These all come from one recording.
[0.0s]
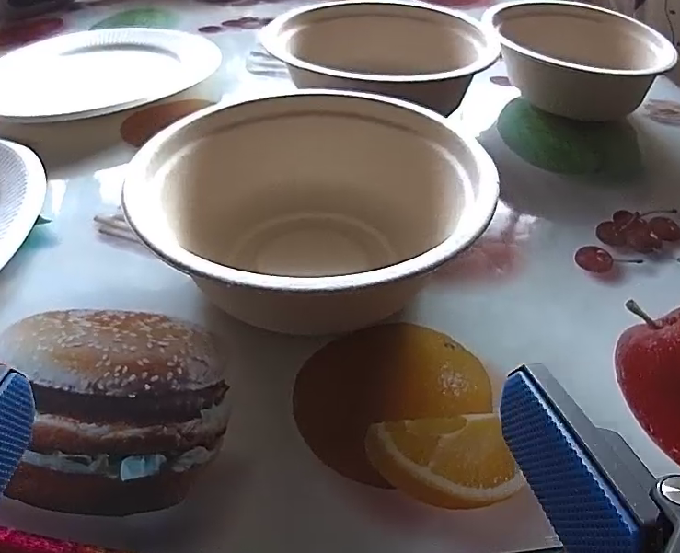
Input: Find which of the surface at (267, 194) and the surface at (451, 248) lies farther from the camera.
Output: the surface at (267, 194)
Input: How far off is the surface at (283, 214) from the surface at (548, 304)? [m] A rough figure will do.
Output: 0.12 m
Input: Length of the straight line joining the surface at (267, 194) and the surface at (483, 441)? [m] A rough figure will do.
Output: 0.14 m
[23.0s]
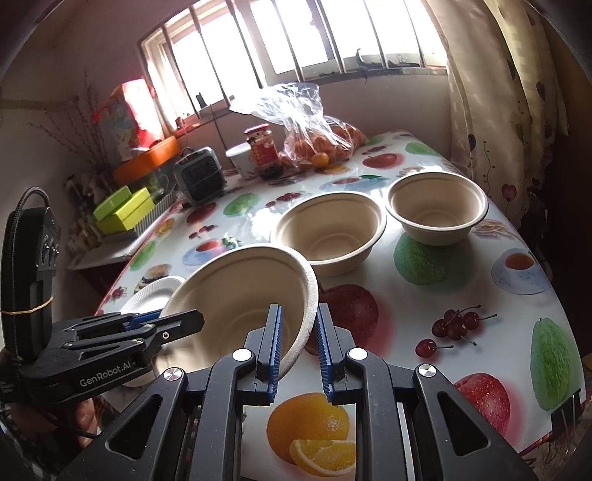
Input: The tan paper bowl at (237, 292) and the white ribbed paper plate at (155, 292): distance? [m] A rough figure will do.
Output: 0.21 m
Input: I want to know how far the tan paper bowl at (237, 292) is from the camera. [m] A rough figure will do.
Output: 0.19 m
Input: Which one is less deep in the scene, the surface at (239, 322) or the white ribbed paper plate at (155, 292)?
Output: the surface at (239, 322)
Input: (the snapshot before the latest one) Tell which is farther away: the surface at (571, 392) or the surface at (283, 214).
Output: the surface at (283, 214)
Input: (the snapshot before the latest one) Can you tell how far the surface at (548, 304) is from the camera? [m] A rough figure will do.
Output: 0.21 m
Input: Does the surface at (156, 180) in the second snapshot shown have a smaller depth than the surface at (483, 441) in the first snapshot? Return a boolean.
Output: false
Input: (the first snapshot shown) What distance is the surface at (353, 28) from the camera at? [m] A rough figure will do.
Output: 0.34 m
